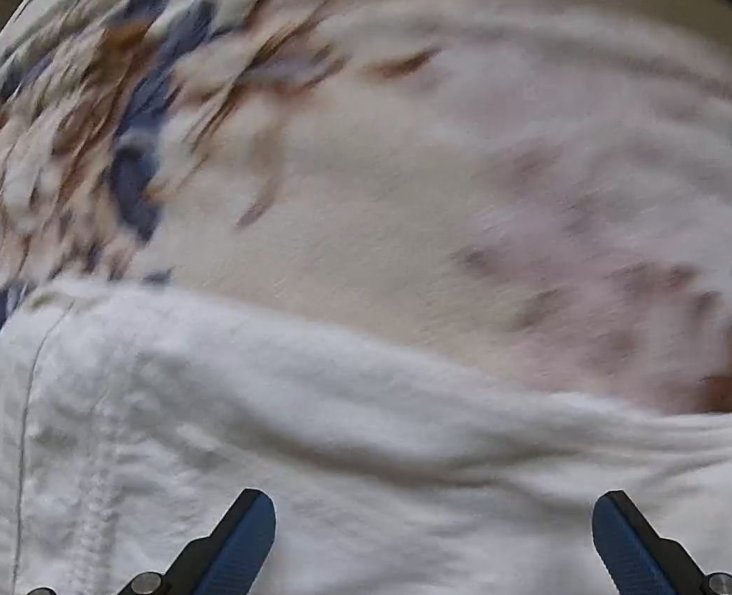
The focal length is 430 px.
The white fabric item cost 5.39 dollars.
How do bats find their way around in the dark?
Many bats use echolocation, making high-pitched calls and listening for the echoes.
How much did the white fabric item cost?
5.39 dollars
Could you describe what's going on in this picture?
A close, slightly blurry view shows a white fabric item with stitched seams lying over a cream cloth patterned in blue, brown and dusty pink. Two dark gripper fingertips with blue inner surfaces poke in from the bottom corners.
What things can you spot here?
White fabric, patterned cream cloth, two gripper fingertips
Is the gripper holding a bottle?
No, there is no bottle between the gripper's fingers.
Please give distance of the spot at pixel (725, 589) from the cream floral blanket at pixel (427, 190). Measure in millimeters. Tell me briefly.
approx 179 mm
